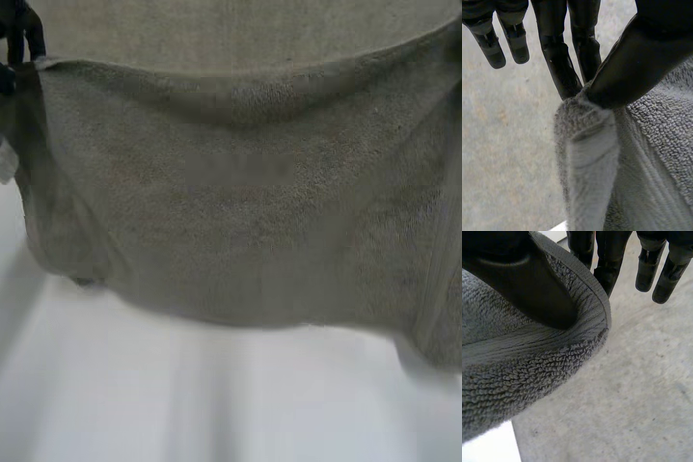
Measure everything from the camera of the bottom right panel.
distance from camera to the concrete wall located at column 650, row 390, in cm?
59 cm
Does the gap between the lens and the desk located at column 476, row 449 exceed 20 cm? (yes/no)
yes
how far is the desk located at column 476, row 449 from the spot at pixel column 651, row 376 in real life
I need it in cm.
54 cm
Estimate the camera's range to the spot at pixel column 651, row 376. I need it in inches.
24 in
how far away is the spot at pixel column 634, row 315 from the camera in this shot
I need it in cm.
70 cm
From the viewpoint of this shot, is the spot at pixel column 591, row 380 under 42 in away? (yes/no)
yes
